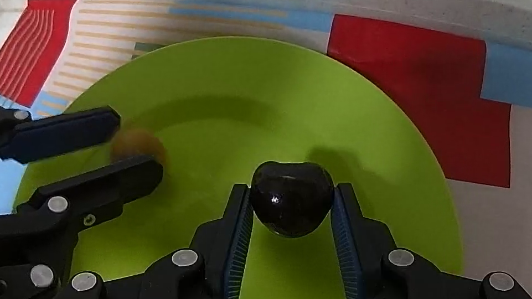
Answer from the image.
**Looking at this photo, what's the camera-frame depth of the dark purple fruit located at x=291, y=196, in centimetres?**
10.7 cm

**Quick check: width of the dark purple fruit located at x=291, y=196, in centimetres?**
2.8 cm

